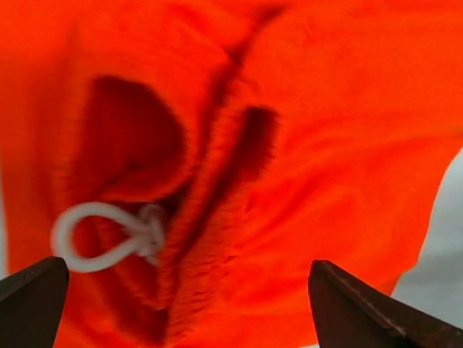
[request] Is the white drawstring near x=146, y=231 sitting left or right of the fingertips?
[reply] left
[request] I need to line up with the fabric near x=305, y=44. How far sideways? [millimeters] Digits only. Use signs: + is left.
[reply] -59
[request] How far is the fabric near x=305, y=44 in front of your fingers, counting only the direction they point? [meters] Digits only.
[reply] 0.13
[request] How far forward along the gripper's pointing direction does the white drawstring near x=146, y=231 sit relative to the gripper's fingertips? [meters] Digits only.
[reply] 0.06
